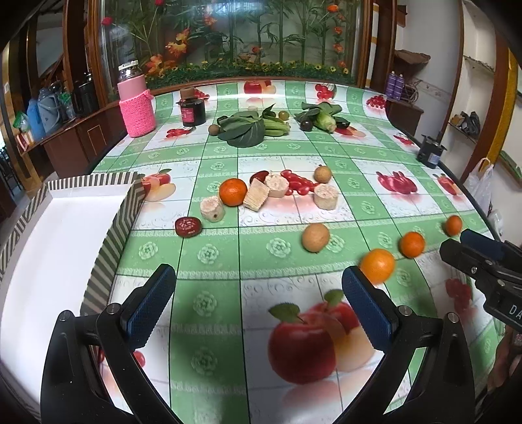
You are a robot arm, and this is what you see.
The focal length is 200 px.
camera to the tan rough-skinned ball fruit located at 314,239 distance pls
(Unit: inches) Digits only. 7.0
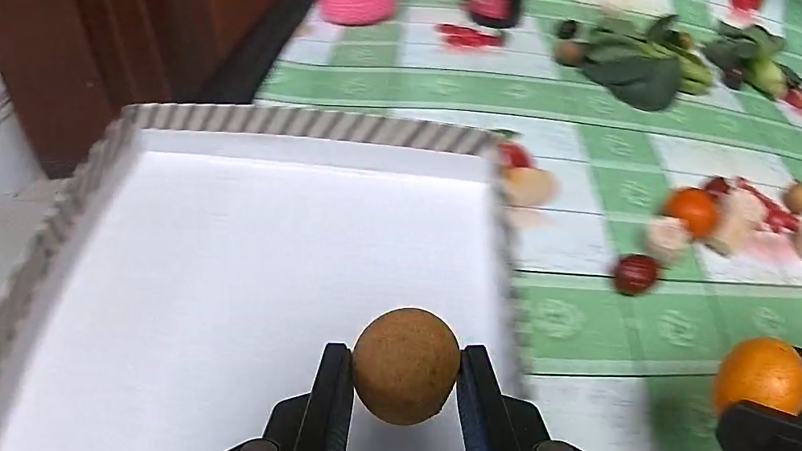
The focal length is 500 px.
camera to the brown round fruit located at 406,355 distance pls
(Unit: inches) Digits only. 4.3
